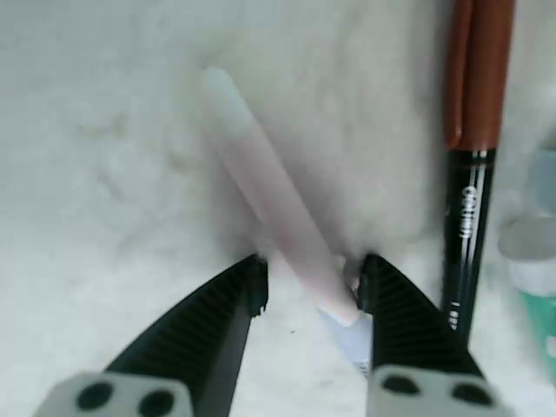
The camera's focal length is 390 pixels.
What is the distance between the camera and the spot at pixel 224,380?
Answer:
Somewhere near 97 mm.
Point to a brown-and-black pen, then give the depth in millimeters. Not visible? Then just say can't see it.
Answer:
473,130, 120 mm
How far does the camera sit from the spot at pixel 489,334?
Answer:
163 mm or so.
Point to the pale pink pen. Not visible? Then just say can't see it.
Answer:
270,192
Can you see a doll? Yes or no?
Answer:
No.
